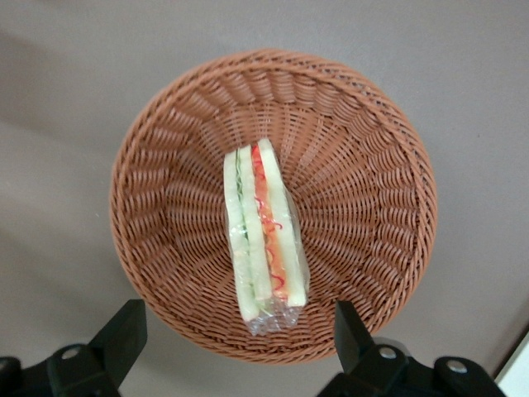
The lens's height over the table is 13 in.
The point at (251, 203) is 3 in above the table.
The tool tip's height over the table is 7 in.
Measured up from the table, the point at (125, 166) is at 2 in.
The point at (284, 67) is 2 in above the table.
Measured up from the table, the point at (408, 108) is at 0 in.
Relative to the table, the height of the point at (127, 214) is 2 in.
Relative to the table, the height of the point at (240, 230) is 4 in.
